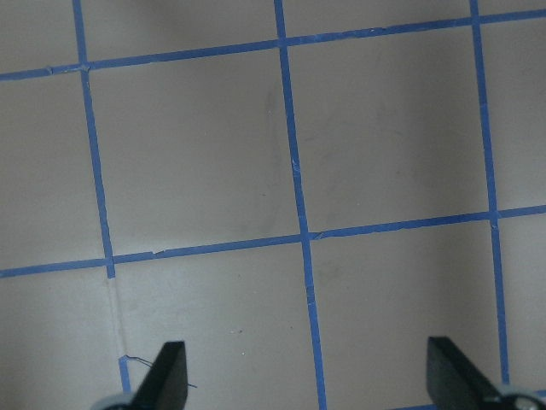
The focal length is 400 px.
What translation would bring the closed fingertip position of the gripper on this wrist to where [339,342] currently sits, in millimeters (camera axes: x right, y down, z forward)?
(70, 118, 345)

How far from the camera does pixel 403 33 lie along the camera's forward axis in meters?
0.480

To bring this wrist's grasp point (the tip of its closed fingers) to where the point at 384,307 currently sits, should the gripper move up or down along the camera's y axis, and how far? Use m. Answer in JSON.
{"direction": "down", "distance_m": 0.071}

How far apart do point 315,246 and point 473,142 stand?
234 millimetres

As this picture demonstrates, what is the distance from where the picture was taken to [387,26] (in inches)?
18.89

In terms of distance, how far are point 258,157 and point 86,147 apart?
0.210 m

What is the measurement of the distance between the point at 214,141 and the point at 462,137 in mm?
306

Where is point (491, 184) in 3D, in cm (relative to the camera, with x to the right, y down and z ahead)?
(27.0, -2.6, 49.4)

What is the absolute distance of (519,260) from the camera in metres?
0.500

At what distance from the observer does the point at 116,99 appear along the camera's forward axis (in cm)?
48.2

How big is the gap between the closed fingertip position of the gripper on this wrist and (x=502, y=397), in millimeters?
72

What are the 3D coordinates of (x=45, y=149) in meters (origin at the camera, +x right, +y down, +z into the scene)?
(-0.281, -0.069, 0.485)

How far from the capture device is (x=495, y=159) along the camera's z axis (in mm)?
492

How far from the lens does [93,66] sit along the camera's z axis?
47.9cm

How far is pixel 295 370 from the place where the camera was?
0.507 m

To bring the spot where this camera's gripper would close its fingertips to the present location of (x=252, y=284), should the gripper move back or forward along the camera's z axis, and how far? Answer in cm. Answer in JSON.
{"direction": "forward", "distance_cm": 33.9}

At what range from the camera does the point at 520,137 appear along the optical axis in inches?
19.29

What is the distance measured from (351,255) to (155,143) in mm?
280

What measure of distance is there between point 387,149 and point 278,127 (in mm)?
137

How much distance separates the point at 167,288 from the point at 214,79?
264 millimetres

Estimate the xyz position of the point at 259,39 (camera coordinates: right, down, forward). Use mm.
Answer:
(-18, -200, 480)

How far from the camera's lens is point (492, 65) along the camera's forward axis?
48.4 cm
